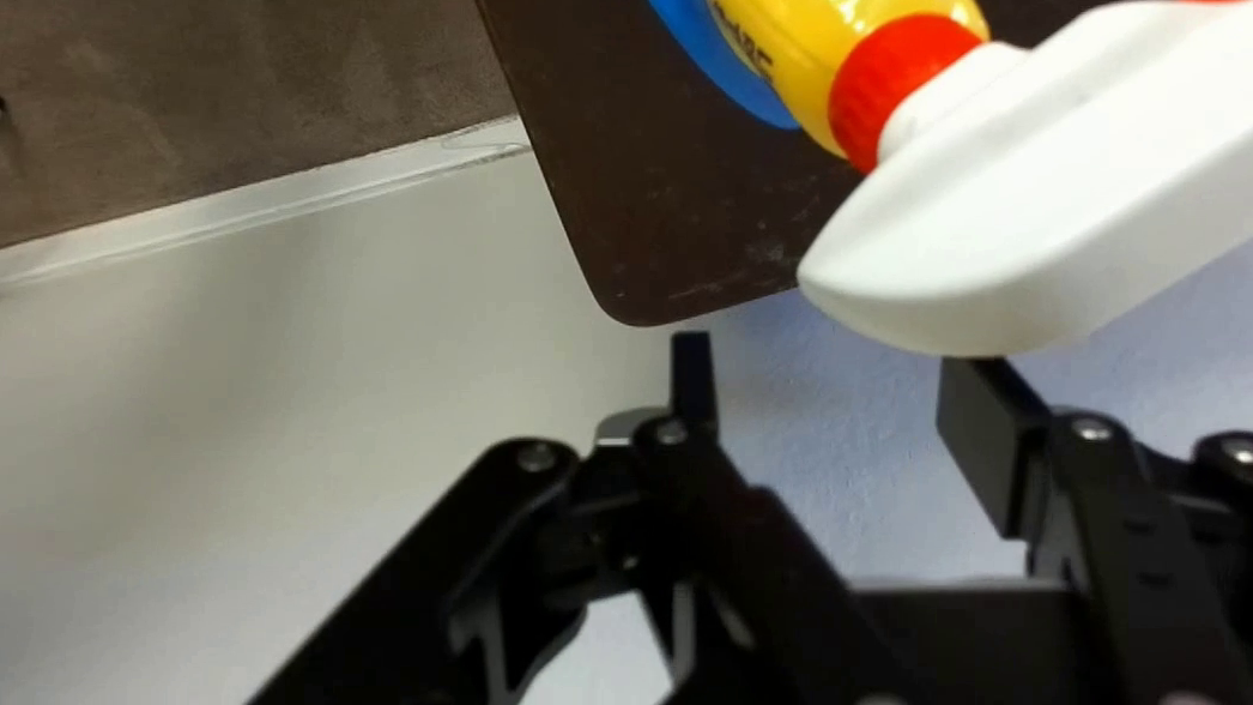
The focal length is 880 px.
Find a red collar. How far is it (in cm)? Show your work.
Location: (903, 82)
Edges: (836, 139), (942, 17)
Apparent span = sqrt((942 - 836)^2 + (139 - 17)^2) = 162 px
Actual span ≈ 2.9 cm
Depth = focal length * actual span / apparent span = 880 * 2.9 / 162 = 15.8 cm
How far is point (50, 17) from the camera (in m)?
1.05
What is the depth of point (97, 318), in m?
1.07
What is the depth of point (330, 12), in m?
1.11
